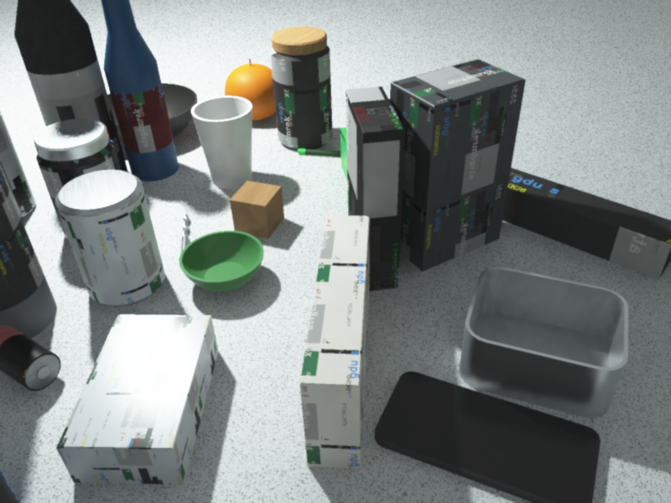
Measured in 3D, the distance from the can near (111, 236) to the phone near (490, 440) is 35.0 centimetres.
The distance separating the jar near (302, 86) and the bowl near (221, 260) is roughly 26.3 centimetres.
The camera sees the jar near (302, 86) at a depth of 75.3 centimetres.
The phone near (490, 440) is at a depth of 43.7 centimetres.
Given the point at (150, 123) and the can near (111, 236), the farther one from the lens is the point at (150, 123).
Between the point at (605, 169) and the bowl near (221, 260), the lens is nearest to the bowl near (221, 260).
